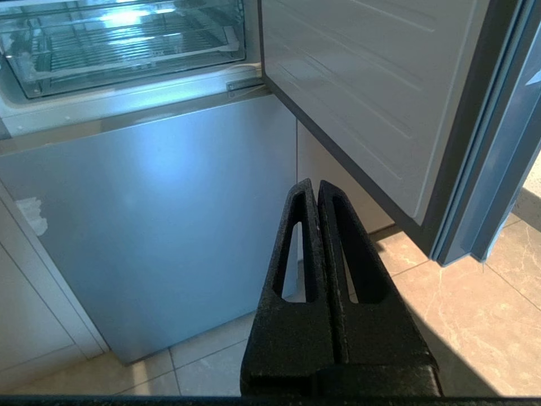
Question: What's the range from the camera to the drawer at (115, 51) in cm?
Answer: about 75 cm

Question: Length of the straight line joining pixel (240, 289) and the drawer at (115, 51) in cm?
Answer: about 74 cm

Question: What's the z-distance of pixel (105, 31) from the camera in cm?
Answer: about 73 cm

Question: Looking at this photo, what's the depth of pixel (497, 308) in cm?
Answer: about 123 cm

